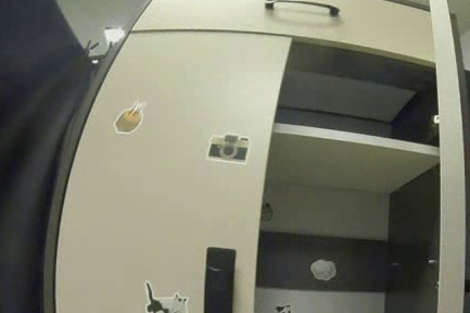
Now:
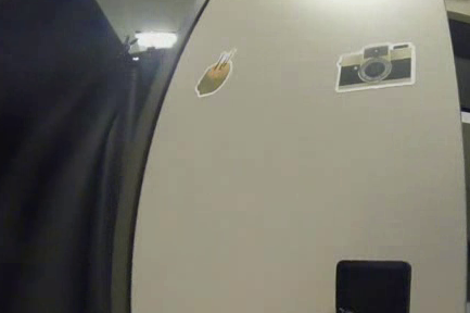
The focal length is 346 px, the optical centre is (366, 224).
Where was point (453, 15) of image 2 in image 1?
[321, 42]
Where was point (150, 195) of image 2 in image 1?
[72, 194]
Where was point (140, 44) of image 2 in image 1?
[103, 45]
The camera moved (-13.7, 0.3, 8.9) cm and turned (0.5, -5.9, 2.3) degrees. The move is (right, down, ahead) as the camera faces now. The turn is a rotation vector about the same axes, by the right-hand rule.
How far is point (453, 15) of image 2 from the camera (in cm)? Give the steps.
Same point in image 1: (321, 42)
Lens distortion: too large to triangulate
Depth by eye ≈ 34.3 cm
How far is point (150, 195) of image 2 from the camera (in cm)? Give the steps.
Same point in image 1: (72, 194)
Lens distortion: too large to triangulate
Depth by eye ≈ 24.1 cm
